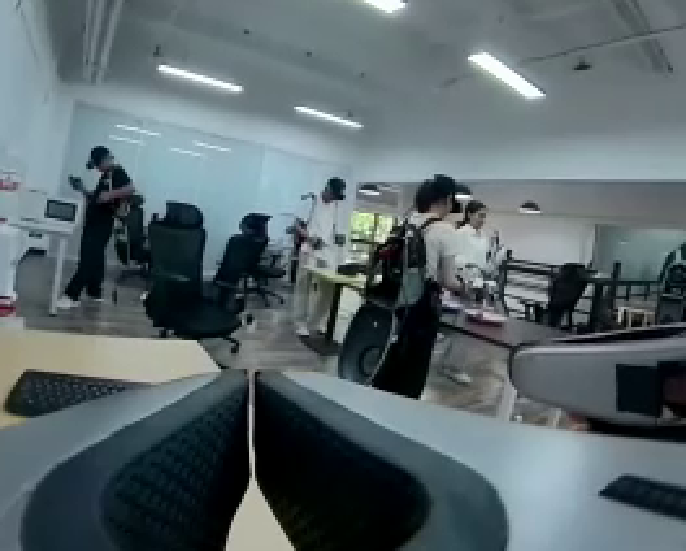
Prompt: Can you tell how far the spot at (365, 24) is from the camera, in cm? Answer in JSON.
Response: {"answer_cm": 390.2}

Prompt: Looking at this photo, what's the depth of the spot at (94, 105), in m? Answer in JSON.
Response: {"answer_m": 3.633}

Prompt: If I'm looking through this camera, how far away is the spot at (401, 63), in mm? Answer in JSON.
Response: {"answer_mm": 4794}

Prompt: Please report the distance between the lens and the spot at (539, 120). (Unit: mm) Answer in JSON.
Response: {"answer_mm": 4566}

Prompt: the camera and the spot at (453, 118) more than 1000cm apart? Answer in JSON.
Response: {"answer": false}

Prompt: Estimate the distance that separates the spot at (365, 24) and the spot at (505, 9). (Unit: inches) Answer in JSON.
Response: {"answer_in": 60.1}

